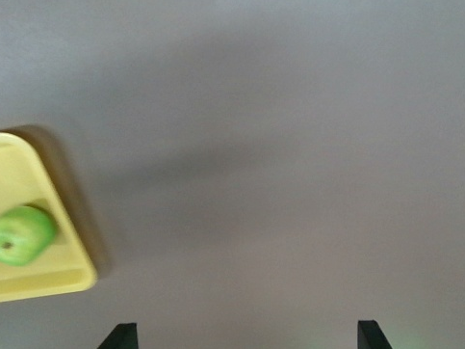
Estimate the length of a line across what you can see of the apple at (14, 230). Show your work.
Actual span: about 7.1 cm
Edge pixels: (0, 216), (38, 255)
Span in the image = sqrt((38 - 0)^2 + (255 - 216)^2) = 54 px
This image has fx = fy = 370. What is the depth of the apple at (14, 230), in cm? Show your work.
Distance from the camera = focal length * actual span / span in the image = 370 * 7.1 / 54 = 48.6 cm
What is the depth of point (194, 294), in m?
0.628
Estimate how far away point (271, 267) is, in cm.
59.8
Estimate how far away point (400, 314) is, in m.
0.643
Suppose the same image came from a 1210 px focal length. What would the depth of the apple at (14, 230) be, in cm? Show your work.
Distance from the camera = focal length * actual span / span in the image = 1210 * 7.1 / 54 = 159.1 cm
